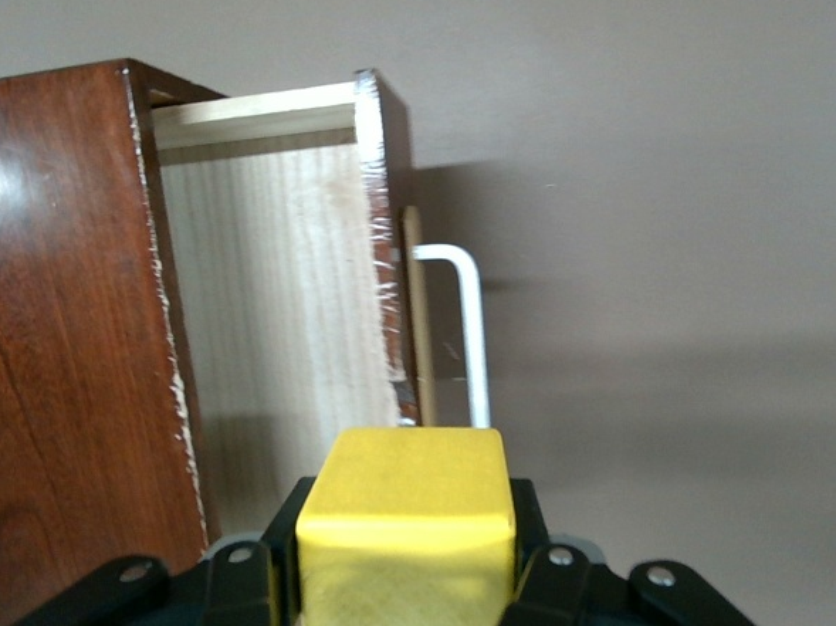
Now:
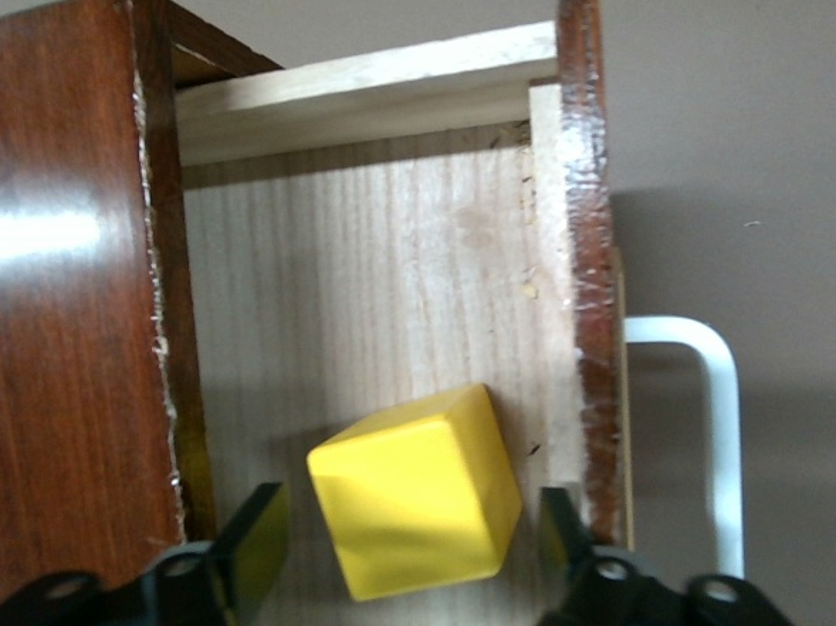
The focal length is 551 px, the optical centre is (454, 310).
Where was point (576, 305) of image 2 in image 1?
[372, 237]
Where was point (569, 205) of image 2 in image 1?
[365, 185]
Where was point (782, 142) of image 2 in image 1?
[567, 129]
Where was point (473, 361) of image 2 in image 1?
[340, 279]
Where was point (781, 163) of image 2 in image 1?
[566, 144]
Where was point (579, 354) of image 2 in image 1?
[375, 262]
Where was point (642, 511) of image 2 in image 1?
hidden
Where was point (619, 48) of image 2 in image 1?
[457, 57]
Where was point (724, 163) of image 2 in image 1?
[530, 143]
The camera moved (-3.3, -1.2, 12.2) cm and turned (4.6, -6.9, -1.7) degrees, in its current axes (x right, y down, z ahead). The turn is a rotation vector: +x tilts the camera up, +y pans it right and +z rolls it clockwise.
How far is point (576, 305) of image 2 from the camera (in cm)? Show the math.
In image 1: (372, 237)
Lens distortion: small
Without the rotation = (372, 237) rotated by (-4.6, 6.9, 1.7) degrees = (441, 281)
Shift in x = 441 - 576 = -135 px
Pixels from centre = 441 - 454 = -13 px
Depth = (focal length * move right - pixels from centre * move ahead) / shift = (551 * (-3.3) - (-13) * 12.2) / (-135) = (-1818.3 - (-158.6)) / (-135) = -1659.7 / (-135) = 12.3 cm
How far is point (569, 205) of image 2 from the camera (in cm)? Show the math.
In image 1: (365, 185)
Lens distortion: small
Without the rotation = (365, 185) rotated by (-4.6, 6.9, 1.7) degrees = (436, 230)
Shift in x = 436 - 569 = -133 px
Pixels from centre = 436 - 454 = -18 px
Depth = (focal length * move right - pixels from centre * move ahead) / shift = (551 * (-3.3) - (-18) * 12.2) / (-133) = (-1818.3 - (-219.6)) / (-133) = -1598.7 / (-133) = 12.0 cm
